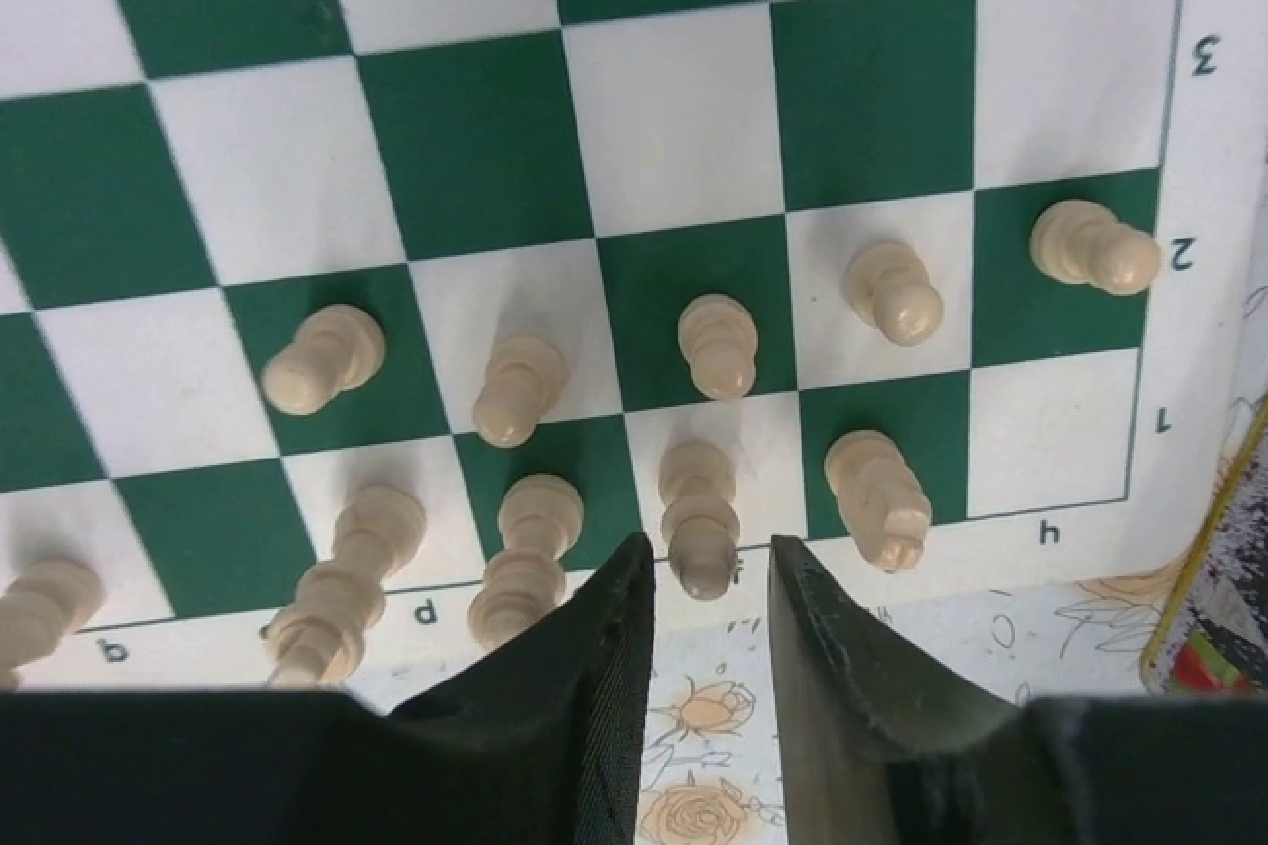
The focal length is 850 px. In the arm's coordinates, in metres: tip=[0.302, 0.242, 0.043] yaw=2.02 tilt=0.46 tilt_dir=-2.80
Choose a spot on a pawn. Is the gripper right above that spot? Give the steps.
Pawn: at (1091, 250)
Where the gripper would land: (712, 527)
Offset right in the picture ≈ 0.069 m
Offset up in the picture ≈ 0.048 m
Picture right, in the arm's axes = (cos(yaw), sin(yaw)) = (cos(2.02), sin(2.02)) = (-0.434, 0.901)
Picture up, in the arm's axes = (-sin(yaw), cos(yaw)) = (-0.901, -0.434)
Move = offset right × picture right + offset up × picture up = 0.069 × (-0.434, 0.901) + 0.048 × (-0.901, -0.434) = (-0.073, 0.041) m
Target = tip + move = (0.302, 0.242) + (-0.073, 0.041) = (0.229, 0.283) m
Length of the move = √((-0.073)² + 0.041²) = 0.084 m
Lined up (within 0.02 m)? 0.084 ≥ 0.02, so no
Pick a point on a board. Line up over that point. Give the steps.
Board: at (489, 156)
Where the gripper would land: (712, 527)
Offset right in the picture ≈ -0.039 m
Offset up in the picture ≈ 0.064 m
Picture right, in the arm's axes = (cos(yaw), sin(yaw)) = (cos(2.02), sin(2.02)) = (-0.434, 0.901)
Picture up, in the arm's axes = (-sin(yaw), cos(yaw)) = (-0.901, -0.434)
Move = offset right × picture right + offset up × picture up = -0.039 × (-0.434, 0.901) + 0.064 × (-0.901, -0.434) = (-0.041, -0.063) m
Target = tip + move = (0.302, 0.242) + (-0.041, -0.063) = (0.261, 0.179) m
Length of the move = √((-0.041)² + (-0.063)²) = 0.075 m
Already lined up (within 0.02 m)? 0.075 ≥ 0.02, so no
